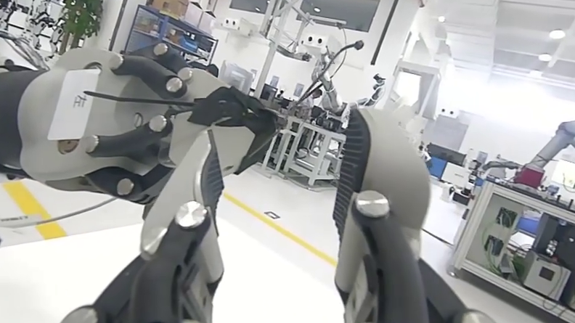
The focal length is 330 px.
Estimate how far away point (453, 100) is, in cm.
642.2
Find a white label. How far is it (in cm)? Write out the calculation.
Location: (70, 120)
Edges: (65, 139), (82, 70)
Apparent span = √((82 - 65)² + (139 - 70)²) = 71 px
Physical span ≈ 3.7 cm
Depth = focal length · physical span / apparent span = 330 · 3.7 / 71 = 17.2 cm
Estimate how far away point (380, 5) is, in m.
6.480
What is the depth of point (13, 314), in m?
0.339
